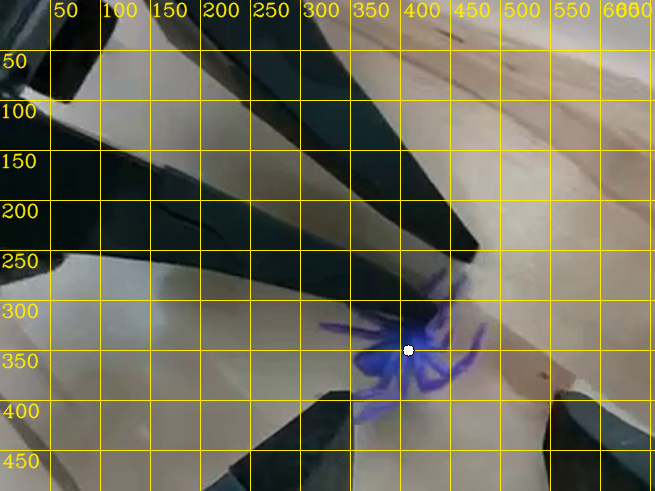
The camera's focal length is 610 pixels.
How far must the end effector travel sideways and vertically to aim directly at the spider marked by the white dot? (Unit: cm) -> Left by 1.0 cm, up by 0.9 cm
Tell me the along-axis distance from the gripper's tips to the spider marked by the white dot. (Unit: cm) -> 1.4 cm
